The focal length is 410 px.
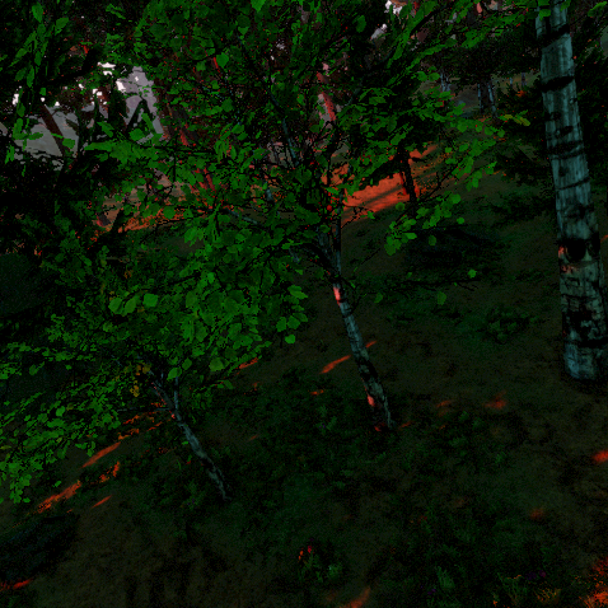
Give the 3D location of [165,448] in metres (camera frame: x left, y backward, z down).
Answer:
(3.33, -9.53, 3.50)

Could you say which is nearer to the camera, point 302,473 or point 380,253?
point 302,473

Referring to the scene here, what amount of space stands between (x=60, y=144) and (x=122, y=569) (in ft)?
121

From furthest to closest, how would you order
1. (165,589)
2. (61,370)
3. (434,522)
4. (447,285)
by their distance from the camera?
(61,370), (447,285), (165,589), (434,522)

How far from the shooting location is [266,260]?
12.2ft

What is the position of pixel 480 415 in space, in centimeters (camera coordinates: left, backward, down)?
(-311, -717, 198)

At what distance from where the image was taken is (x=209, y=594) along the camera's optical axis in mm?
5990

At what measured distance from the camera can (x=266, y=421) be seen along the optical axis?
900 cm

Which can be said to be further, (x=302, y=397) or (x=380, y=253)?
(x=380, y=253)

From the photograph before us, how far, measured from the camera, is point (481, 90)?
33595 mm

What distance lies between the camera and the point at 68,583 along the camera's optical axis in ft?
21.8

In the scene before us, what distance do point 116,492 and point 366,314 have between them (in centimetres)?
766

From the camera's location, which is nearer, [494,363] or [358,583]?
[358,583]

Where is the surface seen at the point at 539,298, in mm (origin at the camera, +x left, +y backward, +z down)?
(-5757, -10132, -110)

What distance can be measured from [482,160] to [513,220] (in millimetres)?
14752

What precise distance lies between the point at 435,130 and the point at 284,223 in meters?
16.2

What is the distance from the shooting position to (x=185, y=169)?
453cm

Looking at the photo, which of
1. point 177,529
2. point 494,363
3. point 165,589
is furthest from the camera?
point 494,363

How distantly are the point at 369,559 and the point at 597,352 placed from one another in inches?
193

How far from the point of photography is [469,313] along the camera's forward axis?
10.0 m

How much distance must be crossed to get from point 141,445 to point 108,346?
6126 mm

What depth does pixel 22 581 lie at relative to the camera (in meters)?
6.84

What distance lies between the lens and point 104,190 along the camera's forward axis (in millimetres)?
5493
